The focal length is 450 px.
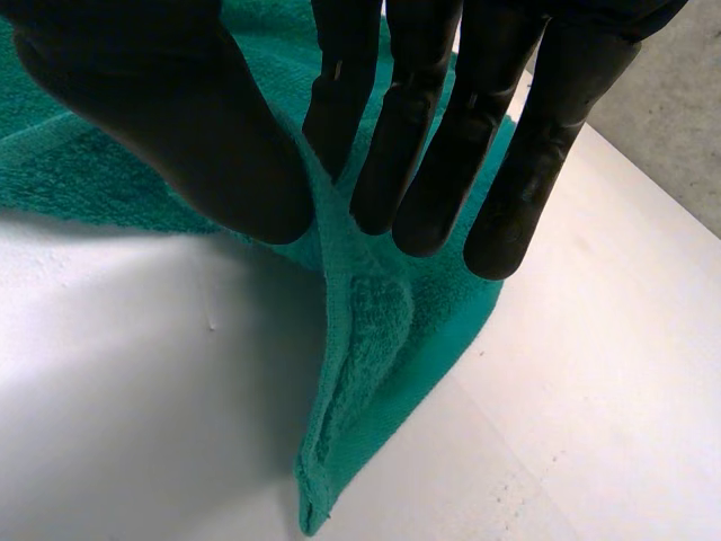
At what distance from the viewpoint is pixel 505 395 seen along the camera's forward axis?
0.19 metres

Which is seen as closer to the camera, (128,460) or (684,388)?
(128,460)

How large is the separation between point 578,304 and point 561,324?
30mm

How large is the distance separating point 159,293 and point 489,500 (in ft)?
0.43

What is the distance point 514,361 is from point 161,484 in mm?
152

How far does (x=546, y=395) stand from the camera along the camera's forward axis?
0.652ft

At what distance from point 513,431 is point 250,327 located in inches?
4.36

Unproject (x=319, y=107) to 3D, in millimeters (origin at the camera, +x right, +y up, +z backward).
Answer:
(-12, 51, -143)

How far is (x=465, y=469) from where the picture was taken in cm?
15.4

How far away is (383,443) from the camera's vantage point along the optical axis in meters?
0.15

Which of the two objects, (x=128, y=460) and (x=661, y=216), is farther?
(x=661, y=216)

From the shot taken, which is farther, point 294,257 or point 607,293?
point 607,293

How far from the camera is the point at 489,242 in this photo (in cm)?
11.5

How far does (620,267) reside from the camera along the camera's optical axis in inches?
12.82

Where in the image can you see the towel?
(361, 327)

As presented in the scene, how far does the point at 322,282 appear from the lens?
0.17m

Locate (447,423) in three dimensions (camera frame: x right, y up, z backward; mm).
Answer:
(34, -58, -164)

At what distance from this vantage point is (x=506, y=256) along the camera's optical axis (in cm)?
11.5
